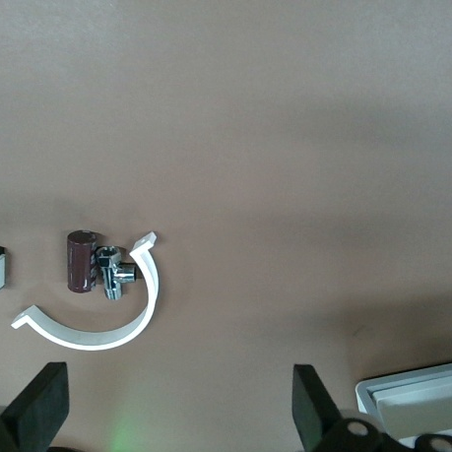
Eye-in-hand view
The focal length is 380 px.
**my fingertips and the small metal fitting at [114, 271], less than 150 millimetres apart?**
no

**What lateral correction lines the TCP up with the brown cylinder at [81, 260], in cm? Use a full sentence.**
The arm's lateral step to align the jaws with the brown cylinder at [81, 260] is 11.6 centimetres to the left.

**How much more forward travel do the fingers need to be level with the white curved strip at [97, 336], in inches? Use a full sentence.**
The forward offset of the white curved strip at [97, 336] from the gripper's fingertips along the gripper's axis is 11.2 inches.

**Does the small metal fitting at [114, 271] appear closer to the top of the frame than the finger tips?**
Yes.

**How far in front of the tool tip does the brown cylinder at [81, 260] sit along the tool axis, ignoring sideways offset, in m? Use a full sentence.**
The gripper's remaining advance to be level with the brown cylinder at [81, 260] is 0.229 metres.

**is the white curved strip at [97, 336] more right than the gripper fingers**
no

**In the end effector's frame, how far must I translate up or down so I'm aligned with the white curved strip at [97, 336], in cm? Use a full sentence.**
For the arm to point straight at the white curved strip at [97, 336], its up/down shift in the end effector's frame is 7.7 centimetres down.

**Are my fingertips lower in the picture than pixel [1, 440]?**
No.

